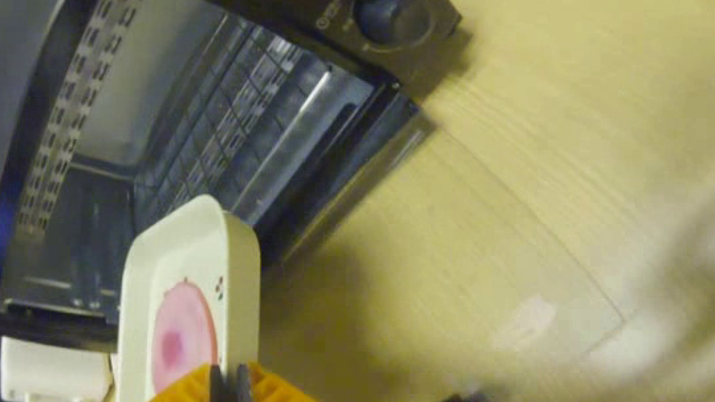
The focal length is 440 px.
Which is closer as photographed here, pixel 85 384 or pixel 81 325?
pixel 81 325

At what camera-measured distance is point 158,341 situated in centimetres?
19.7

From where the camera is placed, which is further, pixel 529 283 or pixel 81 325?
pixel 81 325

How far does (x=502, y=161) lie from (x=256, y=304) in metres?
0.146

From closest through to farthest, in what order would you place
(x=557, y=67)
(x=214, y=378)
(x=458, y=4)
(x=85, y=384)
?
(x=214, y=378) < (x=557, y=67) < (x=458, y=4) < (x=85, y=384)

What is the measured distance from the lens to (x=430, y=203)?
24.5 cm

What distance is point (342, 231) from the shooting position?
0.958ft

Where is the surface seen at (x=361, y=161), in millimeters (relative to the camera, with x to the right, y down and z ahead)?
(3, -27, 256)

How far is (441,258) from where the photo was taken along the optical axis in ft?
0.768

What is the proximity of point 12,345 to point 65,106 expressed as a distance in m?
0.432

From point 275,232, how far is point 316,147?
7.2 cm

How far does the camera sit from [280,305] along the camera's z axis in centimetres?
31.8

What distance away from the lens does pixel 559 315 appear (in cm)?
17.7

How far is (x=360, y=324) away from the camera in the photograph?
26.3 centimetres

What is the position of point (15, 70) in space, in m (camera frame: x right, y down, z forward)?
(-0.453, -0.214, 0.418)

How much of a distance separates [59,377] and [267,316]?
0.355m

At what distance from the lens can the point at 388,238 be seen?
26.4 centimetres

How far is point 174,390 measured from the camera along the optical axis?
111 mm

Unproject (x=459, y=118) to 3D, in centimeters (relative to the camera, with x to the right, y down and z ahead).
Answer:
(6.1, -5.2, 23.7)

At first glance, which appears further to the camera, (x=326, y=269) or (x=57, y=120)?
(x=326, y=269)

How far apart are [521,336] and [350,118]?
16.6 centimetres

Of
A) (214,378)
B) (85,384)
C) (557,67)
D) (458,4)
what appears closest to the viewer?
(214,378)

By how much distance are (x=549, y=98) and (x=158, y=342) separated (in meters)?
0.252
